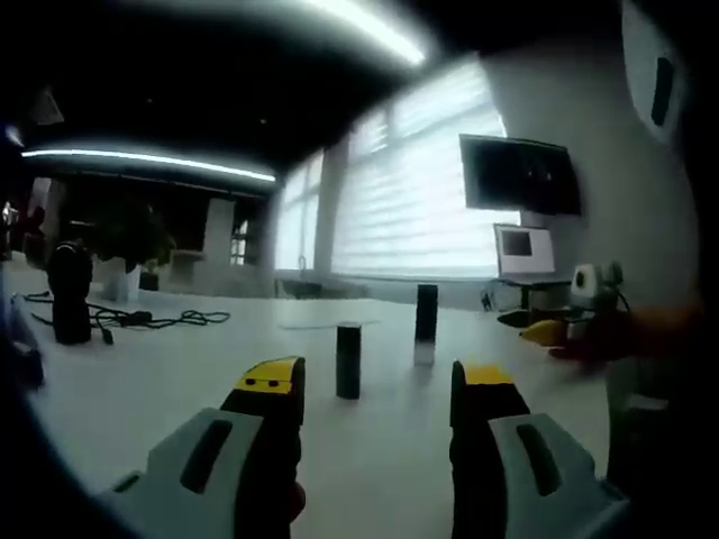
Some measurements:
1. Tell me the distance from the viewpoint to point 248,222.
492.1 cm.
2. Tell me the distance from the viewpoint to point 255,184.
418.0 cm.
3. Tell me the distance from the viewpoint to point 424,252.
172.9 cm.
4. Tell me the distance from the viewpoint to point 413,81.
196.6 cm.
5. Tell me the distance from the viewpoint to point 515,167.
91.6 cm.
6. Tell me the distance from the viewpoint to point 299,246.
329.4 cm.
